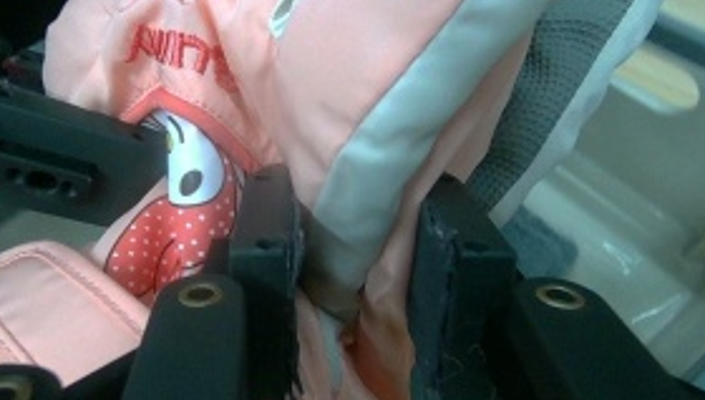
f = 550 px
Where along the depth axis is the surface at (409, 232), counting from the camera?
9.2 centimeters
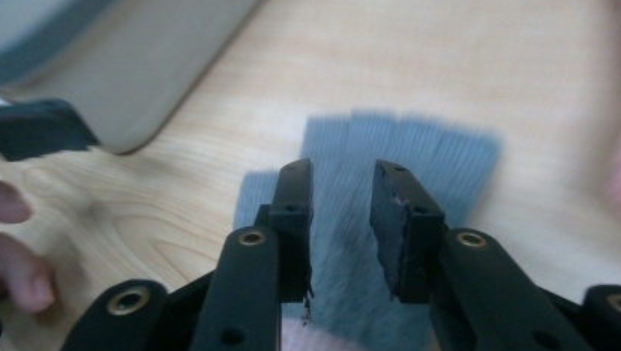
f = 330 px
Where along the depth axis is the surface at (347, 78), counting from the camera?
19.9 centimeters
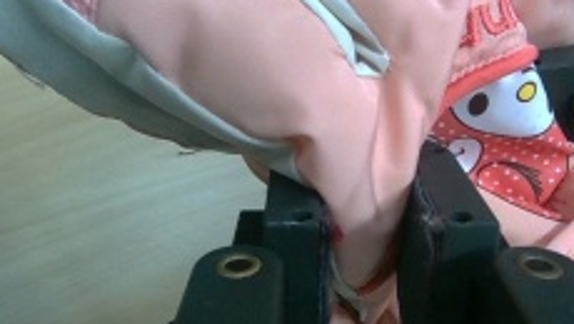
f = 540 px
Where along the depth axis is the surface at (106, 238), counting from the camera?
26.8 centimeters
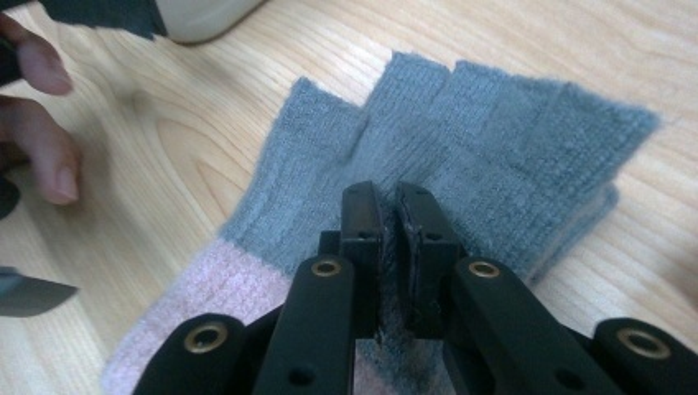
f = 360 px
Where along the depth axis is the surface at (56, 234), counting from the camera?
16.8 centimeters
